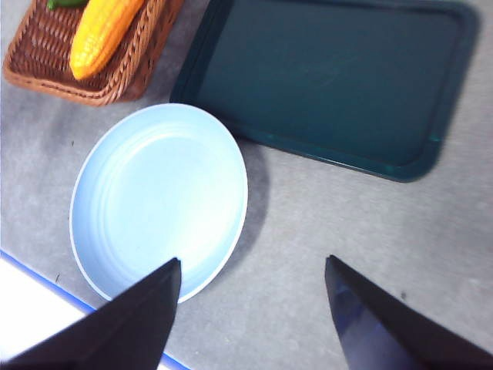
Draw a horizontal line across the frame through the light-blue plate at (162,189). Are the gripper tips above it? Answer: Nope.
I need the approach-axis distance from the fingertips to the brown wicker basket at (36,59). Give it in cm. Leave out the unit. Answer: 34.9
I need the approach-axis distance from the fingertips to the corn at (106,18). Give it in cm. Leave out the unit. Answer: 31.8
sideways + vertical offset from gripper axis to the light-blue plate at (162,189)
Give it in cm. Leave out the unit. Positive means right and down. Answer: -9.5, 6.4
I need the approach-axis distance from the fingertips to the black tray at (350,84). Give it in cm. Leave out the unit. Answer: 21.9
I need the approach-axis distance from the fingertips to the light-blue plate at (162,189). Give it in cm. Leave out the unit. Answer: 23.2
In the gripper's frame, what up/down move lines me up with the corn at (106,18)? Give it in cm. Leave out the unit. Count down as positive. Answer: -10.2
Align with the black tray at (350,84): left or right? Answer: right
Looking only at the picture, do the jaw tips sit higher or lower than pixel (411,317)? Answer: Higher.
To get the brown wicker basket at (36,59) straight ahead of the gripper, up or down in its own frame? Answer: up
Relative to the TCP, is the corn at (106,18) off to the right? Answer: Nope.
